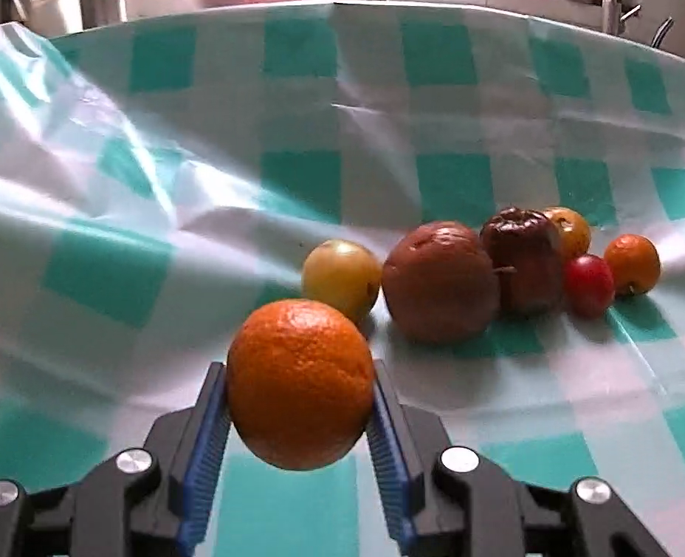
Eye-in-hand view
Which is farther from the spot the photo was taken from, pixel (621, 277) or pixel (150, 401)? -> pixel (621, 277)
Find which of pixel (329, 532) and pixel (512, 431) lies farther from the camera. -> pixel (512, 431)
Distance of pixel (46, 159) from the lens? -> 210 millimeters
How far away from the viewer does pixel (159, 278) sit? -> 214 millimeters
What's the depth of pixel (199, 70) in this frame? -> 311 millimeters
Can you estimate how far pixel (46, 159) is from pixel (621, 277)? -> 366 millimeters
